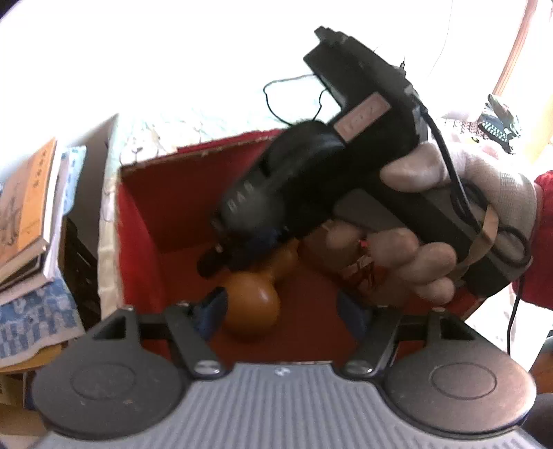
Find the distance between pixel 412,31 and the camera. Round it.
About 55cm.
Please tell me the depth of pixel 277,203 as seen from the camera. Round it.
About 13cm.
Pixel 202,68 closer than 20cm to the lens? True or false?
False.
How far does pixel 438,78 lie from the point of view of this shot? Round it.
About 75cm.
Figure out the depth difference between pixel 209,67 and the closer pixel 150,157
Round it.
About 11cm.
